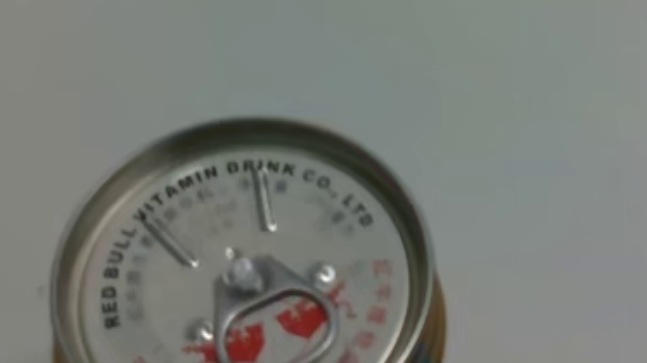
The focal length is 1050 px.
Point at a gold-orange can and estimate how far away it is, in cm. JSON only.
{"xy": [249, 317], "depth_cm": 15.6}
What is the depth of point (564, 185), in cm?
27.5
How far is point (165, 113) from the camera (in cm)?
28.6
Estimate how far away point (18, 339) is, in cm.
24.5
